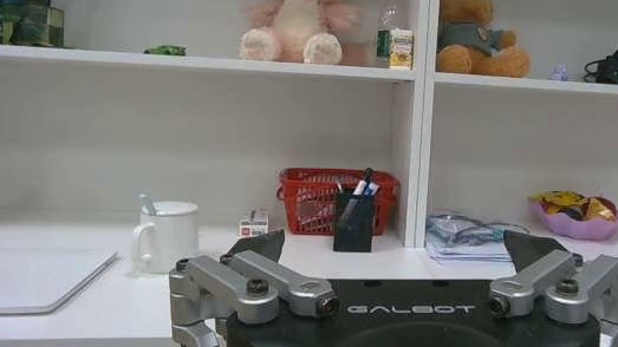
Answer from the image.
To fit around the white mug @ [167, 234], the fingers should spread 9.5 centimeters.
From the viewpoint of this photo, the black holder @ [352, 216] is 86.1 centimeters away.
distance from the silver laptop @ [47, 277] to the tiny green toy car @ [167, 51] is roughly 43.5 centimeters
